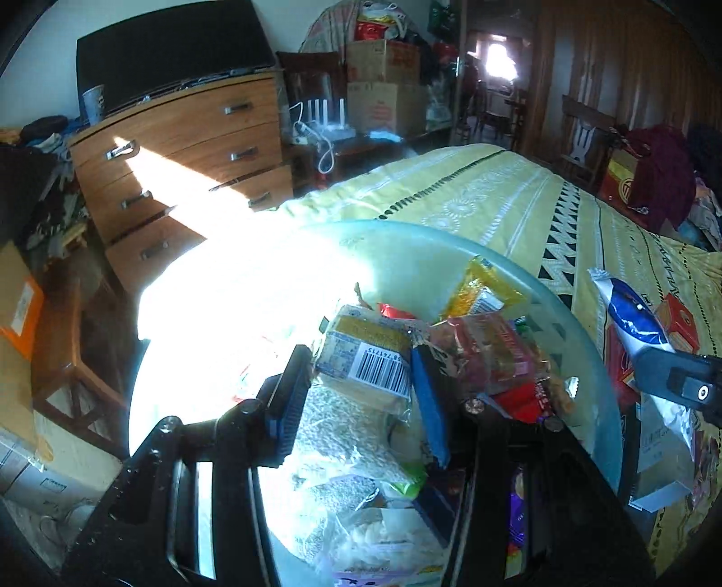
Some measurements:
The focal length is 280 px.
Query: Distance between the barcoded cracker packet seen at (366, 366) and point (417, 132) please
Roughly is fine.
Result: 1764 mm
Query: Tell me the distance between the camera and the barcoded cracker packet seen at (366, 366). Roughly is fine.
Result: 105 mm
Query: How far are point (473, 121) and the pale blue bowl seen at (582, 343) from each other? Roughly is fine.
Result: 2477 mm
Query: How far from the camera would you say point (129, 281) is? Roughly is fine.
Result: 707 mm
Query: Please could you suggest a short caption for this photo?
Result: Gripper picking a packet from a bowl
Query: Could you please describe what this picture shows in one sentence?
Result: A black gripper holds a small packet with a barcode over a large translucent bowl of assorted wrapped items, in a bedroom with a patterned yellow-green bedspread and a wooden chest of drawers.
